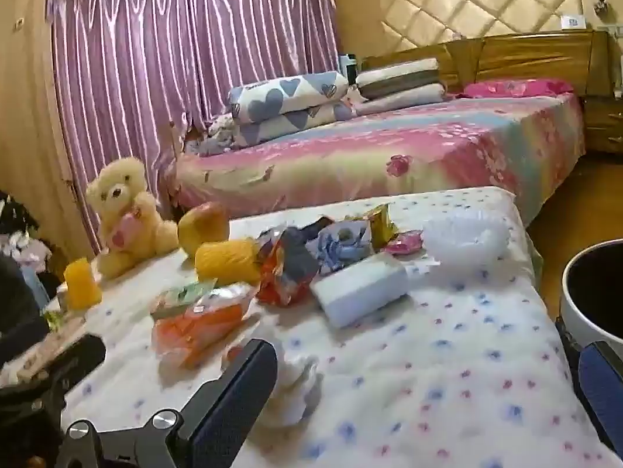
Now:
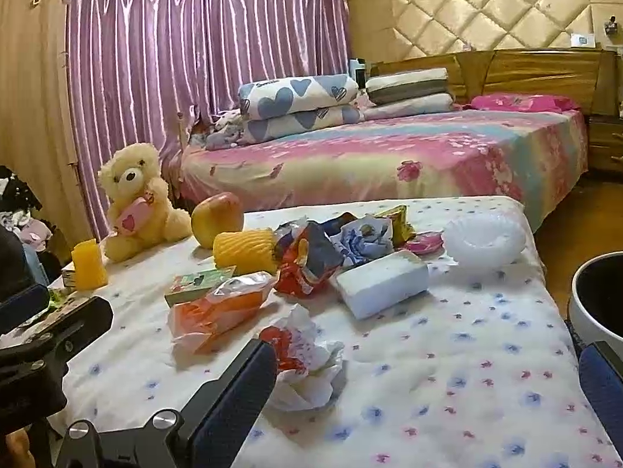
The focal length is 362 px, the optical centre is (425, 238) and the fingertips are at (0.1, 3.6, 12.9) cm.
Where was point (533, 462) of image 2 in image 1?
out of view
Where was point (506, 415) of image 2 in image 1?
[484, 430]
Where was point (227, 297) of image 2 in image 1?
[205, 312]
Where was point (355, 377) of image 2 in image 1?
[330, 392]
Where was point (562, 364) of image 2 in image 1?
[547, 370]
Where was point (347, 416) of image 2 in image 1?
[320, 433]
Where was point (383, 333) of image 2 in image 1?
[360, 343]
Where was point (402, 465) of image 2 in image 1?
out of view
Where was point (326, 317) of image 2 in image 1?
[304, 327]
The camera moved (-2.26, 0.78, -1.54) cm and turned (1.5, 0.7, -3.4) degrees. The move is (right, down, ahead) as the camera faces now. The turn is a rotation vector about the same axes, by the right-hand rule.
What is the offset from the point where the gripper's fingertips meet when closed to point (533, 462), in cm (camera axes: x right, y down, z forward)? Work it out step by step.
Same point in image 1: out of view, so can't triangulate
Depth by eye: about 15.5 cm
Right of the camera: about 5.6 cm
Down from the camera: about 11.6 cm
Offset = (right, down, depth) - fingertips = (5.6, 11.6, 15.5) - (0.1, 3.6, 12.9) = (5.5, 8.0, 2.6) cm
Is that point where the fingertips would close? no
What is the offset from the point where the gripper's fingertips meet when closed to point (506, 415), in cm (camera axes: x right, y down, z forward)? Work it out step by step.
Same point in image 1: (484, 430)
Lens distortion: too large to triangulate
Depth by eye: about 18.6 cm
Right of the camera: about 4.6 cm
Down from the camera: about 10.1 cm
Offset = (right, down, depth) - fingertips = (4.6, 10.1, 18.6) - (0.1, 3.6, 12.9) = (4.5, 6.5, 5.7) cm
Is that point where the fingertips would close? no
